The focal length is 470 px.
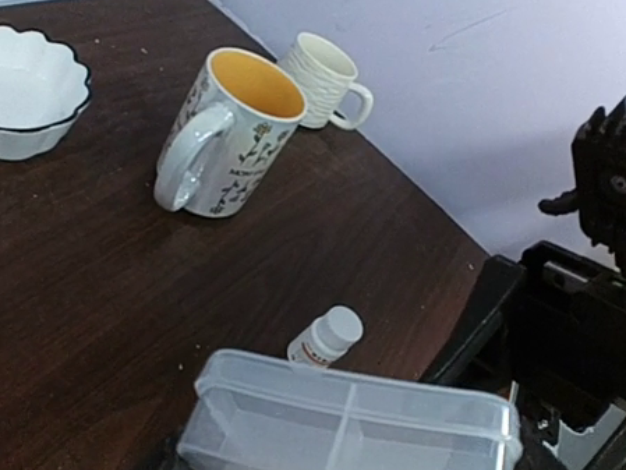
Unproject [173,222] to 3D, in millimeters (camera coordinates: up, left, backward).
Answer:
(10, 115, -375)

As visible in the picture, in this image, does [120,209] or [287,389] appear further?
[120,209]

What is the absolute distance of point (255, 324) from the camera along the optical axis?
357 millimetres

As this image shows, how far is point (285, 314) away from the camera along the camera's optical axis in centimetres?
37.9

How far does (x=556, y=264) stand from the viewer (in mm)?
188

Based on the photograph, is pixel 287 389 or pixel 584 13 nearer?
pixel 287 389

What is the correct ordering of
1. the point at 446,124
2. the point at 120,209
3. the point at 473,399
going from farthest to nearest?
the point at 446,124, the point at 120,209, the point at 473,399

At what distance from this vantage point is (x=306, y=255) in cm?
43.7

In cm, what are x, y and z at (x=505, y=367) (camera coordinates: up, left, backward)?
(-6.1, -8.7, -19.7)

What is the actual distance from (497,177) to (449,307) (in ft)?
0.824

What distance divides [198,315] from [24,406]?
0.143 metres

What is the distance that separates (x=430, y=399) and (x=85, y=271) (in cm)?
28.9

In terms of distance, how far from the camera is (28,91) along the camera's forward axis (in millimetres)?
354

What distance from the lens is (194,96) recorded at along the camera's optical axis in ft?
1.092

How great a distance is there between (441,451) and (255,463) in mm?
32

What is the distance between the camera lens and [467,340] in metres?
0.168

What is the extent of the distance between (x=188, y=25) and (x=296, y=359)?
480 millimetres

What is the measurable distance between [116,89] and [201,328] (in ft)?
0.864

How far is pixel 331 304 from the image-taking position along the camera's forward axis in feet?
1.360

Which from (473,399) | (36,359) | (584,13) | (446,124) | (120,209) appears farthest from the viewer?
(446,124)

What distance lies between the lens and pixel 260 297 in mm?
375

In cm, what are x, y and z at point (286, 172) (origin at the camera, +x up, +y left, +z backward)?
(6.7, 2.9, -50.2)

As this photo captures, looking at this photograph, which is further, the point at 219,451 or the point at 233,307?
the point at 233,307
